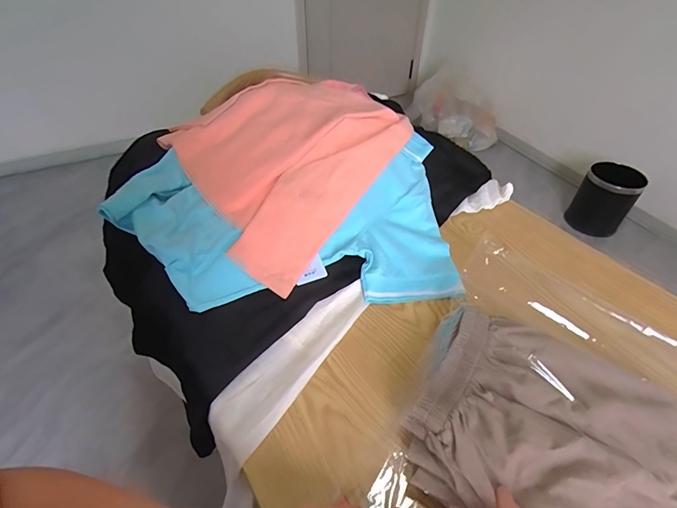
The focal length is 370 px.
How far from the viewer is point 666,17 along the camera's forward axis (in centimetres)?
182.2

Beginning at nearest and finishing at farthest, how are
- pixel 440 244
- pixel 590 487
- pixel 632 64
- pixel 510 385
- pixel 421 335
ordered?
pixel 590 487, pixel 510 385, pixel 421 335, pixel 440 244, pixel 632 64

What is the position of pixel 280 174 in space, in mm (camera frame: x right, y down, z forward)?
(-92, -126, 586)

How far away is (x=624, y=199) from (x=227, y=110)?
1819mm

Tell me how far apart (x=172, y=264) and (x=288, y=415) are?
240 mm

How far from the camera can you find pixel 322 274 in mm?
527

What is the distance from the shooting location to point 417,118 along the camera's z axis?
250.2 cm

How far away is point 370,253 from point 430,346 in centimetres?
16.6

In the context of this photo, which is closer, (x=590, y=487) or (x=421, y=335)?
(x=590, y=487)

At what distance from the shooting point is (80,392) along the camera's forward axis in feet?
4.068

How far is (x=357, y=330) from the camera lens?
0.486m

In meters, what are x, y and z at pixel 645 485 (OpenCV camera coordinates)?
(0.261, 0.197, 0.317)

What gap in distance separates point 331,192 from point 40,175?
2129mm

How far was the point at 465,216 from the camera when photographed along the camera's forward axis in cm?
65.1

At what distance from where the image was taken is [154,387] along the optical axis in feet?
4.065

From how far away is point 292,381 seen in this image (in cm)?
42.5

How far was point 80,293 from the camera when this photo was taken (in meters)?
1.456

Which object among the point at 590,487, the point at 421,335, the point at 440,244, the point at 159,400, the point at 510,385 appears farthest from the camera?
the point at 159,400

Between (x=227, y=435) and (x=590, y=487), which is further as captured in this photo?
(x=227, y=435)

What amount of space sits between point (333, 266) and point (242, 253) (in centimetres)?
13.0

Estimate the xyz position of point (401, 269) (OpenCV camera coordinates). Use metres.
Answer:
(0.092, 0.023, 0.543)

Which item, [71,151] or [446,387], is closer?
[446,387]

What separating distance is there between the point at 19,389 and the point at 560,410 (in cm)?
156.8
